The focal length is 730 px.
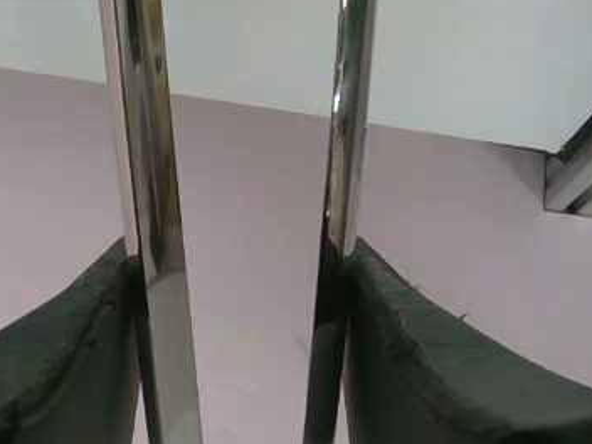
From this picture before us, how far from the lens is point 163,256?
0.13 m

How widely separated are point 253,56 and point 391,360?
254mm

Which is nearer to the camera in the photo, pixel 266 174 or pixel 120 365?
pixel 120 365

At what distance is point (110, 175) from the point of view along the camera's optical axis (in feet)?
1.42

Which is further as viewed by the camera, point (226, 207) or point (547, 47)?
point (226, 207)

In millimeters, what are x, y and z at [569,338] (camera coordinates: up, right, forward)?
(-63, 150, 415)

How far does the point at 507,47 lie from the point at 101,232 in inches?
10.02

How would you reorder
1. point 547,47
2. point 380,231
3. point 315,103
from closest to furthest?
point 547,47
point 315,103
point 380,231

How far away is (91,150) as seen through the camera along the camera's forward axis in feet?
1.44

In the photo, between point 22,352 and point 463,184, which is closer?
point 22,352

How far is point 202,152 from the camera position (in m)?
0.44

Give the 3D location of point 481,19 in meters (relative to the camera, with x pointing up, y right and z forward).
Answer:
(0.076, 0.069, 0.267)

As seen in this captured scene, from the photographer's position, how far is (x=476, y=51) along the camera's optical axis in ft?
0.95

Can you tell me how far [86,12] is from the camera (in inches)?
12.09

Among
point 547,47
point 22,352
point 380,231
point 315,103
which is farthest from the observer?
point 380,231

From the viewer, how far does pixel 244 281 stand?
41.8 centimetres

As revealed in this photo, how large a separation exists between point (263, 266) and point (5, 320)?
0.491 ft

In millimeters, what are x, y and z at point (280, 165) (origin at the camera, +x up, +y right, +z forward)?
(35, -10, 437)

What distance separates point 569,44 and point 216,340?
24.0cm

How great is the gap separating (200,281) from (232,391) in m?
0.06

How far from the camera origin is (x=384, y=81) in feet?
1.07

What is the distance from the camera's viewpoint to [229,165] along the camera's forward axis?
0.44 meters

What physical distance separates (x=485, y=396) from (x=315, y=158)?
375 millimetres
